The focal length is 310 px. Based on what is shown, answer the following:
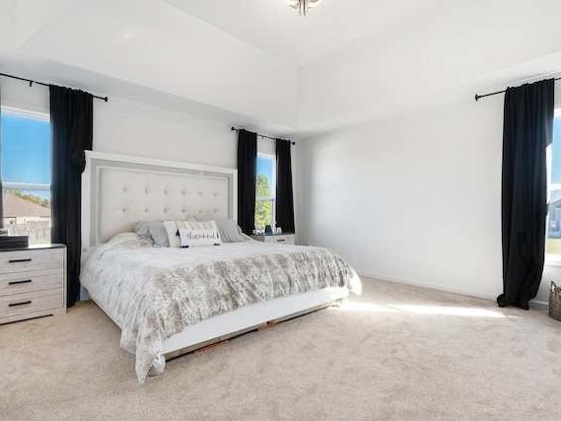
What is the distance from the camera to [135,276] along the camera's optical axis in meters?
2.18

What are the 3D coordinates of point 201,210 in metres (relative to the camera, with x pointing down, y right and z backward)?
(0.00, -1.10, -4.26)

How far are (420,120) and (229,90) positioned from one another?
8.38 feet

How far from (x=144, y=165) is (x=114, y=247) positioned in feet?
3.88

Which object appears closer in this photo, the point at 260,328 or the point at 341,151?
the point at 260,328

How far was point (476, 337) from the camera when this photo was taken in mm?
2425

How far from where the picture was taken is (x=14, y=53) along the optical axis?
267cm

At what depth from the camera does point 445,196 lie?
388cm

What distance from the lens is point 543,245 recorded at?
3.04 metres

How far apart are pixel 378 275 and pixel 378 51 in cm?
304

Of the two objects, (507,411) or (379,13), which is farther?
(379,13)

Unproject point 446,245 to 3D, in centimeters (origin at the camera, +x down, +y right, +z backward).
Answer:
(43, 209, -388)

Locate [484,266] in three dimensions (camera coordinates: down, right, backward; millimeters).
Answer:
(649, 2356, -3557)

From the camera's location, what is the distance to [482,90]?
346 centimetres

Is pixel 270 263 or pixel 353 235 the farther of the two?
pixel 353 235

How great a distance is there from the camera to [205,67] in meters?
3.66

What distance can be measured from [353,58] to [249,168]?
212 cm

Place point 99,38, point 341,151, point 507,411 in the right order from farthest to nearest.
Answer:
1. point 341,151
2. point 99,38
3. point 507,411

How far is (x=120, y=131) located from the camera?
3.67m

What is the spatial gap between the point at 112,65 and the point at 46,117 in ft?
3.16

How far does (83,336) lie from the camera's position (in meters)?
2.39

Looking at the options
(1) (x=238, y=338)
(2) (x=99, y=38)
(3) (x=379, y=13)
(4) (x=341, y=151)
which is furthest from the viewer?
(4) (x=341, y=151)

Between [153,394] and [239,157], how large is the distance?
141 inches
